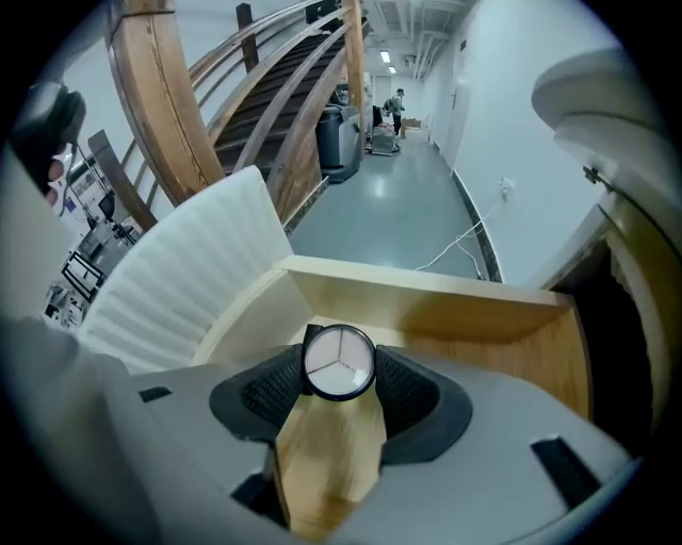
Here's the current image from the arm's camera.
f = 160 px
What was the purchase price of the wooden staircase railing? The photo cannot show its price.
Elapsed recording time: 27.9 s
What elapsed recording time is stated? The stated elapsed recording time is 27.9 s.
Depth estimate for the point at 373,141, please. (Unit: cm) 191.7 centimeters
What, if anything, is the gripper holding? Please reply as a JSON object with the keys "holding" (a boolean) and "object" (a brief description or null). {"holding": true, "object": "round compact-like item with a dark rim and a pale face divided into three sections"}
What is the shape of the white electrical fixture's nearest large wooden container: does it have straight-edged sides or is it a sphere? The wooden container has straight-edged sides.
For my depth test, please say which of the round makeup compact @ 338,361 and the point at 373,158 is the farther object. the point at 373,158
